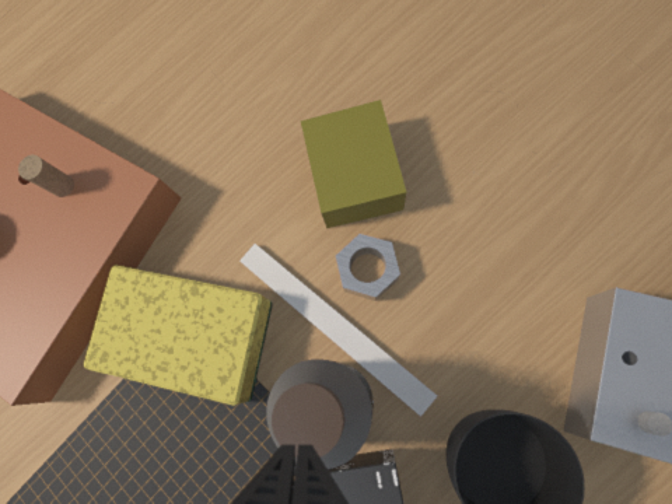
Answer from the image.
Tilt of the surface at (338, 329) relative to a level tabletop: 0°
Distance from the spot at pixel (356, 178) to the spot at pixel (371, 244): 1.8 inches
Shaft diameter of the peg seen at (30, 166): 0.7 inches
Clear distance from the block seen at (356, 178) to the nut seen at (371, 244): 0.6 inches
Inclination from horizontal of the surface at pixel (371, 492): 0°
